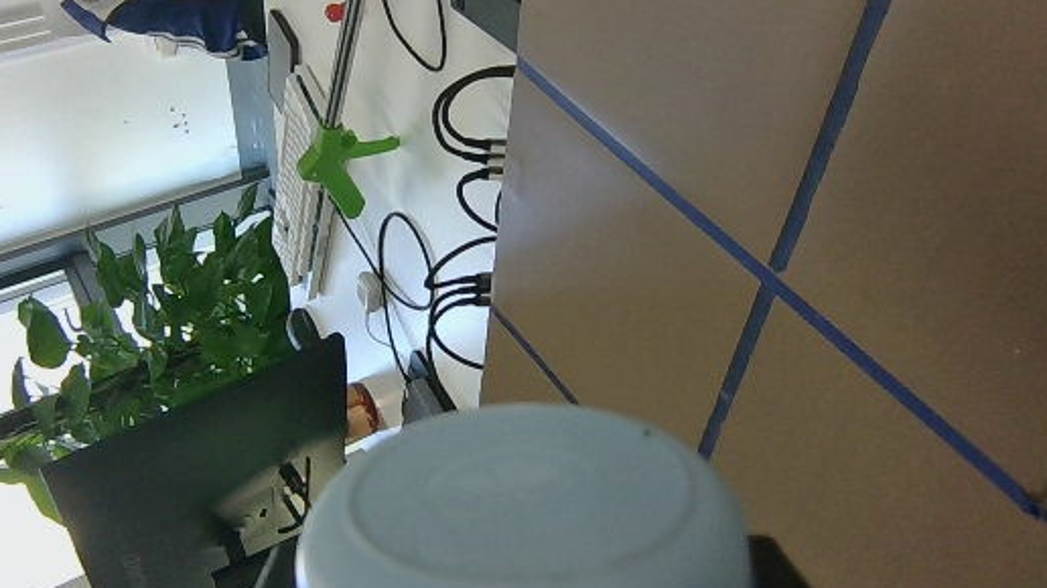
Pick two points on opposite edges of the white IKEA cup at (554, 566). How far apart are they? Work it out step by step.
Physical size ~ 5.7 cm
Opposite edges: (297, 566), (749, 566)
Size in pixels = 749 - 297 = 452 px
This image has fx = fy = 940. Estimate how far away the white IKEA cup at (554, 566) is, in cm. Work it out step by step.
Distance from the camera = focal length * physical size / size in pixels = 940 * 5.7 / 452 = 11.9 cm
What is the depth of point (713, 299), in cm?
54.5
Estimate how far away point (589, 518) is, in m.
0.119
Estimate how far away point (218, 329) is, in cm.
297.2
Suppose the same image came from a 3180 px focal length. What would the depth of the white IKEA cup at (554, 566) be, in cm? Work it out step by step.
Distance from the camera = focal length * physical size / size in pixels = 3180 * 5.7 / 452 = 40.1 cm
